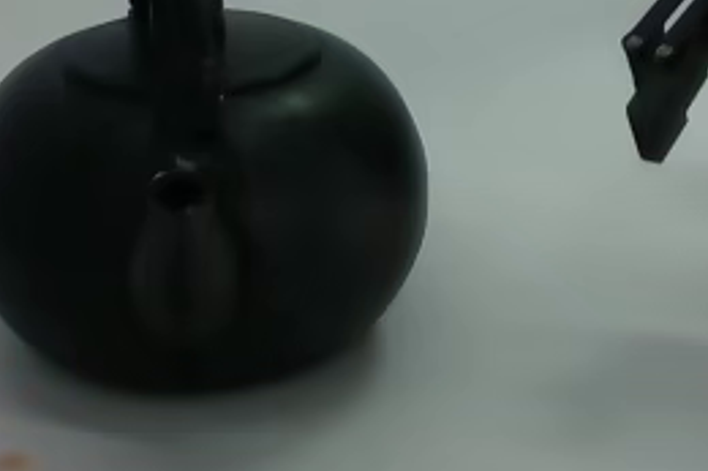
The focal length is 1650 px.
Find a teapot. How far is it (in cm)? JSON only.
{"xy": [197, 183], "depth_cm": 40.0}
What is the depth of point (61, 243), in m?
0.43
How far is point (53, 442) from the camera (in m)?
0.45
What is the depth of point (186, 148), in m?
0.41
